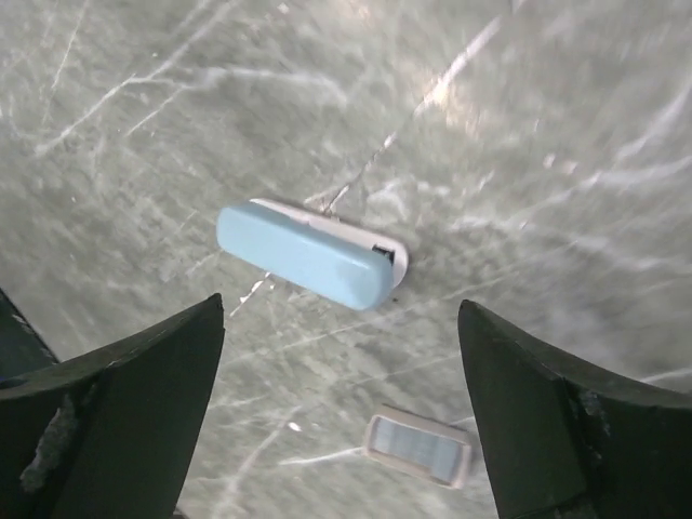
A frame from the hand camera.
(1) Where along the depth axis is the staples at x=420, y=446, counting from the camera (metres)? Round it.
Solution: Looks like 0.25 m.
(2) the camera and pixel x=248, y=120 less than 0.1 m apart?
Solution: No.
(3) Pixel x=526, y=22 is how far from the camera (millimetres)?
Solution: 211 mm from the camera.
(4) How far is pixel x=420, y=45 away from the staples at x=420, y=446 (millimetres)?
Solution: ~227 mm
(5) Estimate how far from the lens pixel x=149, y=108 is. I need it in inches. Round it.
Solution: 11 in or so.
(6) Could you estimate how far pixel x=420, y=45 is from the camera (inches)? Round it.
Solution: Roughly 9 in.
